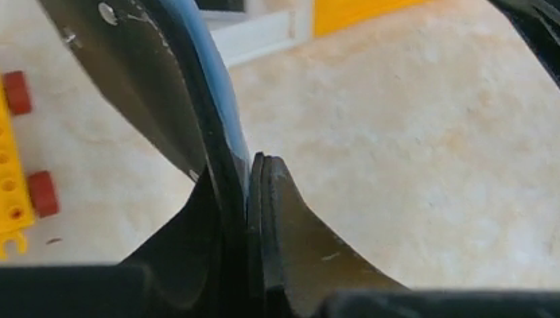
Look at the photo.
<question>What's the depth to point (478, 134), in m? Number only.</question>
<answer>0.458</answer>
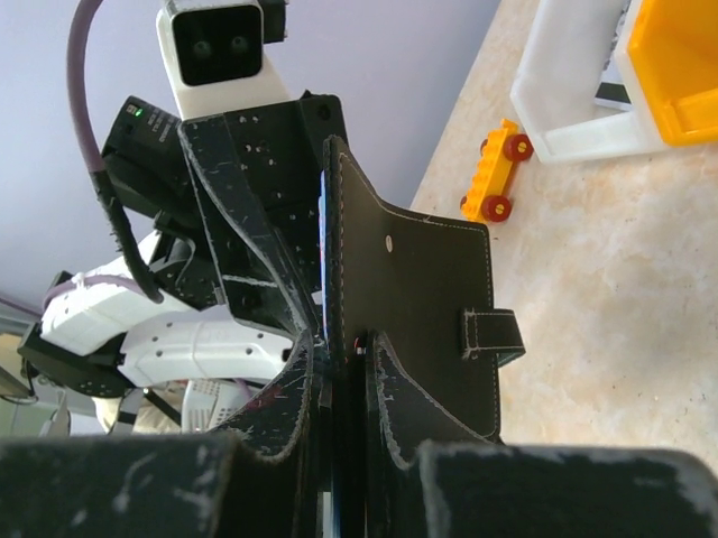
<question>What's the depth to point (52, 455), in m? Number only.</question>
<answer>0.033</answer>
